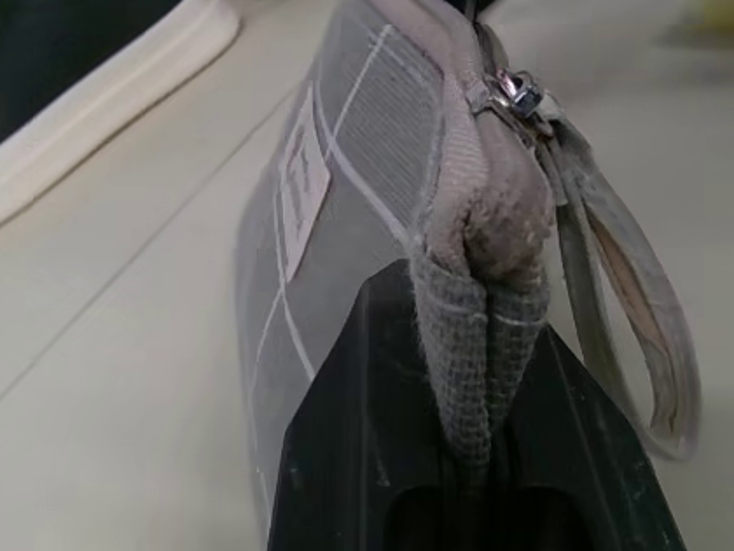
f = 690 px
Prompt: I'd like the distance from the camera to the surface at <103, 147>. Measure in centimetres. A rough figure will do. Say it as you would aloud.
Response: Forty-one centimetres.

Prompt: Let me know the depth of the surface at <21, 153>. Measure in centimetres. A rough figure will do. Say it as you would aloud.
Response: Thirty-eight centimetres.

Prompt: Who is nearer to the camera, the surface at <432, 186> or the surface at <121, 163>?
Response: The surface at <432, 186>.

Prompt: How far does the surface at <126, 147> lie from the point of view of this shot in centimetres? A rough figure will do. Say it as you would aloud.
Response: Thirty-nine centimetres.

